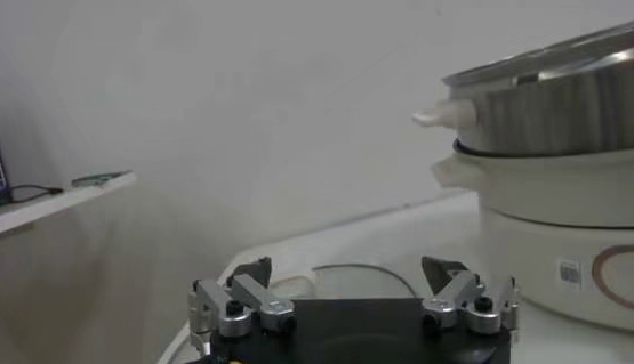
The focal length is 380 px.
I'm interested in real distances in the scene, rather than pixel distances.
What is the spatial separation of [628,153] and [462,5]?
1.622 feet

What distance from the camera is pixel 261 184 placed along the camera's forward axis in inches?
29.07

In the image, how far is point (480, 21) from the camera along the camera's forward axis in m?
0.632

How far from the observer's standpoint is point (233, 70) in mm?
696

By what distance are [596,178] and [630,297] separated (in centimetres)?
8.3

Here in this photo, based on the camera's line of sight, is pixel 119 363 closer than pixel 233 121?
No

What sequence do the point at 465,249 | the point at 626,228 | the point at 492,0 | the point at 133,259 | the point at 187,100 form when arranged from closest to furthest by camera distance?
the point at 626,228, the point at 465,249, the point at 492,0, the point at 187,100, the point at 133,259

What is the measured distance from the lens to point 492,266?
36.9 cm

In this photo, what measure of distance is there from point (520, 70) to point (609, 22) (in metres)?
0.514

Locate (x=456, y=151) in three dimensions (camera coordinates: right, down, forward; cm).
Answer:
(13.5, -3.0, 36.2)

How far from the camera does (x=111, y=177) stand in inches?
22.99

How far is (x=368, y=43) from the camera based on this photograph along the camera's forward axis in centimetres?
66.1

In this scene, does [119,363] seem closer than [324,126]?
No

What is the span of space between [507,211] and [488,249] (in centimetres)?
7.1

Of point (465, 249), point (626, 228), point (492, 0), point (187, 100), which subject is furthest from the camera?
point (187, 100)

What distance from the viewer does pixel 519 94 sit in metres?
0.273

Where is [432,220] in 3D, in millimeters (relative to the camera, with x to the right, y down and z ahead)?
(187, 63, 608)

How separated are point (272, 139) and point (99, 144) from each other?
0.350 meters

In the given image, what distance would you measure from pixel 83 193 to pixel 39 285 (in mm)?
480

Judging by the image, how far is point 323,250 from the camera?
624 mm

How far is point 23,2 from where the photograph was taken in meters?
0.708

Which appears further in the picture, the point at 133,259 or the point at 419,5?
the point at 133,259

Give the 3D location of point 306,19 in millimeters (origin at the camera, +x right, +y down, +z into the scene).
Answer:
(-18, -287, 664)
